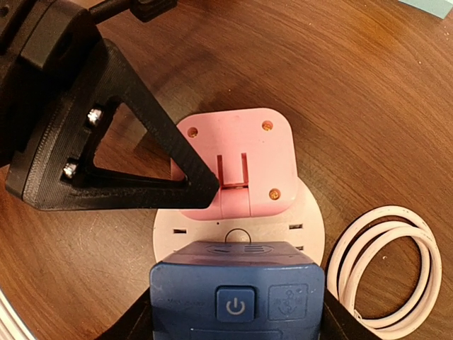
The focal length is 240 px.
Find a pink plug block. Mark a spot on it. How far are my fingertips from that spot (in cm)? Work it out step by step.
Where the fingertips would meet: pixel (233, 297), depth ≈ 9.2 cm
Pink plug block: pixel (245, 145), depth ≈ 12.7 cm
Forward = object depth - fingertip depth = 12.7 - 9.2 = 3.5 cm
Right of the fingertips ≈ 0.7 cm
Down from the fingertips ≈ -6.7 cm
Total distance = sqrt(forward^2 + right^2 + down^2) = sqrt(3.5^2 + 0.7^2 + (-6.7)^2) = 7.6 cm
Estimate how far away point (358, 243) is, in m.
0.15
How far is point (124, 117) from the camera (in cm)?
18.2
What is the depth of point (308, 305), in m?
0.07
